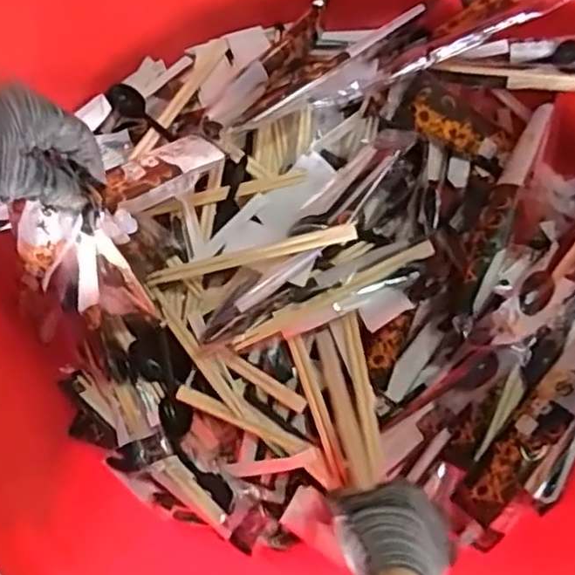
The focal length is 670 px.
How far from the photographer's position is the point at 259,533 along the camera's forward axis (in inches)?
23.06

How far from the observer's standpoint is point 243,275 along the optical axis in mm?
612

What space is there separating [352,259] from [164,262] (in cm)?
17.2

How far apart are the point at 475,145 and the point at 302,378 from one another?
0.865 feet

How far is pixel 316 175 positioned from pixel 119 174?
203mm

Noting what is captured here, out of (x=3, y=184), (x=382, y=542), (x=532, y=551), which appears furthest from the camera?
(x=532, y=551)

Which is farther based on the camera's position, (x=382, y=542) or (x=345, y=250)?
(x=345, y=250)

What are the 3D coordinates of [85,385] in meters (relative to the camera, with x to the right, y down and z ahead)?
(-0.191, 0.092, 0.613)

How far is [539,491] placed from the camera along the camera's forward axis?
1.973 ft

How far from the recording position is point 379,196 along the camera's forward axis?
2.090 feet

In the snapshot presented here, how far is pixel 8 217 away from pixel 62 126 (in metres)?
0.114

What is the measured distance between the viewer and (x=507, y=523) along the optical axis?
60.5 centimetres

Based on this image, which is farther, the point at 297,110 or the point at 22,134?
the point at 297,110

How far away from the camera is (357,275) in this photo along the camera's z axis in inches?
23.17

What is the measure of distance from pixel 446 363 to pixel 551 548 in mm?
166

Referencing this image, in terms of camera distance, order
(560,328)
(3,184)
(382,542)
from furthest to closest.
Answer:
(560,328)
(382,542)
(3,184)

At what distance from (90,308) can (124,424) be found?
148 millimetres

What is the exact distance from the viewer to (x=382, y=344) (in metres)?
0.622

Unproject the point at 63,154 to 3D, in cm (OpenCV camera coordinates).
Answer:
(-14.0, -8.3, 40.0)

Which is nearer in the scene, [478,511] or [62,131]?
[62,131]

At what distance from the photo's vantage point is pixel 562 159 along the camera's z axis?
2.173ft

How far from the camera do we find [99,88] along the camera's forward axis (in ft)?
2.098

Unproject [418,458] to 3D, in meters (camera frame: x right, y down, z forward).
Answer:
(0.115, 0.154, 0.620)
